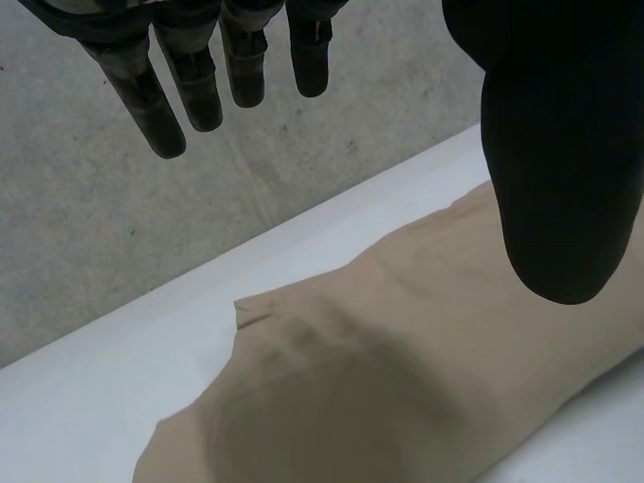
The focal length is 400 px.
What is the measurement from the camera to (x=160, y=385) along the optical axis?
34.1 cm

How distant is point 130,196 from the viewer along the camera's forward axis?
623mm

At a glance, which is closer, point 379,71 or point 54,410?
point 54,410

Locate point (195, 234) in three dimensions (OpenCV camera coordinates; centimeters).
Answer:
(-21.6, -1.7, 67.2)

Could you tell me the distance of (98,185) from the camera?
603mm

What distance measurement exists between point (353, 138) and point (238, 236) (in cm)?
28.8

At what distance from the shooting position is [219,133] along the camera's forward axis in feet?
2.169

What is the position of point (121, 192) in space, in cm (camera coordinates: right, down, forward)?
(-31.6, -8.2, 61.7)

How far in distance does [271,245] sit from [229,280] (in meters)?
0.105

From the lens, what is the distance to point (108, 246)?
622mm

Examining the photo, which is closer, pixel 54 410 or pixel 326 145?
pixel 54 410

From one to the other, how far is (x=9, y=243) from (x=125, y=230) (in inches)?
6.04

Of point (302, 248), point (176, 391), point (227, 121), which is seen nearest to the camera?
point (176, 391)

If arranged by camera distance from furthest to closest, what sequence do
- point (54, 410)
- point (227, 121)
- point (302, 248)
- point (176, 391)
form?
1. point (227, 121)
2. point (302, 248)
3. point (54, 410)
4. point (176, 391)

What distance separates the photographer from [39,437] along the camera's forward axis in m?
0.339

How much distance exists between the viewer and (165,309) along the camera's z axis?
0.533m

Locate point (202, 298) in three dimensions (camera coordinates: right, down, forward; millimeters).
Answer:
(-157, 70, 515)

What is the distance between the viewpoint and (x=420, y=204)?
0.530m

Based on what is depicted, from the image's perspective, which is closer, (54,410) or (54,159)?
(54,410)

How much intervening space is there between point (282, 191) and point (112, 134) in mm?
285

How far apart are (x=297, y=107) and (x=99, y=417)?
56.1 cm

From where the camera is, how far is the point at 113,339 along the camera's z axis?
1.645 feet

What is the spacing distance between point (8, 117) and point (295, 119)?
42.4 centimetres
